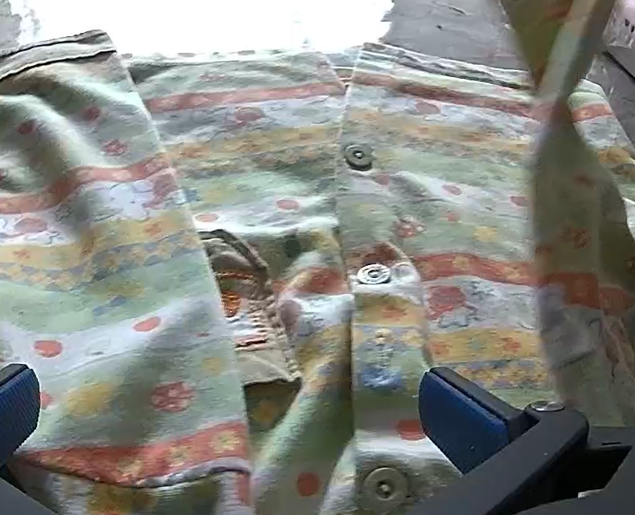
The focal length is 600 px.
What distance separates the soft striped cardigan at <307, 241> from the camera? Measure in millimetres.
234

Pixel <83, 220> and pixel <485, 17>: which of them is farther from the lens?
pixel <485, 17>

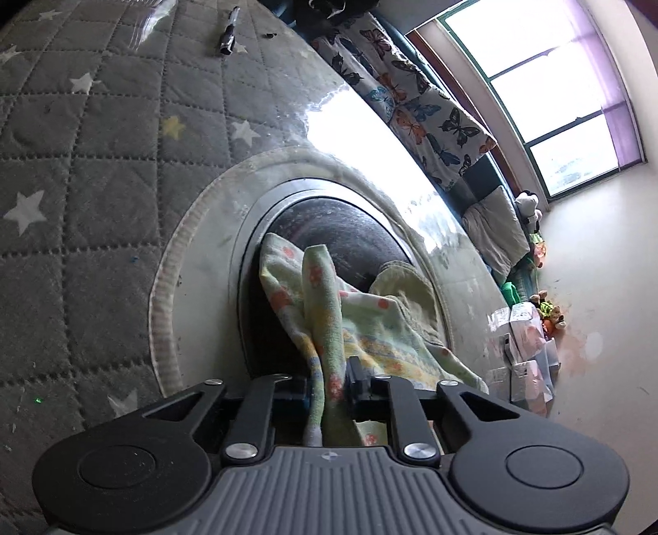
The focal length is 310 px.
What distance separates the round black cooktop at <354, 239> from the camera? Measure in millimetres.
263

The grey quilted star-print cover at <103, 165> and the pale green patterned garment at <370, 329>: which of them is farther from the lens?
pale green patterned garment

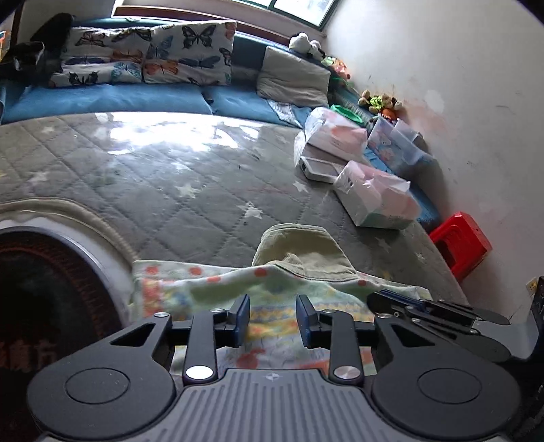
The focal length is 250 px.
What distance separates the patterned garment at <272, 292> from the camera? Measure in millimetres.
190

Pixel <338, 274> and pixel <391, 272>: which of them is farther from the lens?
pixel <391, 272>

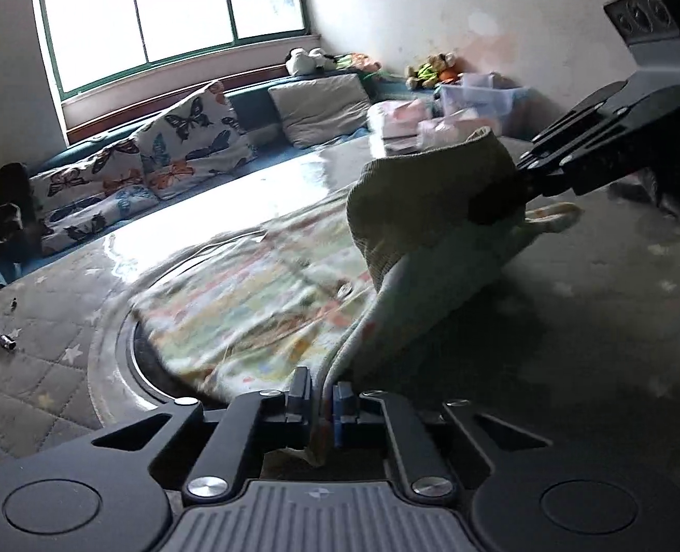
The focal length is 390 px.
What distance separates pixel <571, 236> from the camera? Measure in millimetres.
362

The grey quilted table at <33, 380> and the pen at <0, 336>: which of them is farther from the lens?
pen

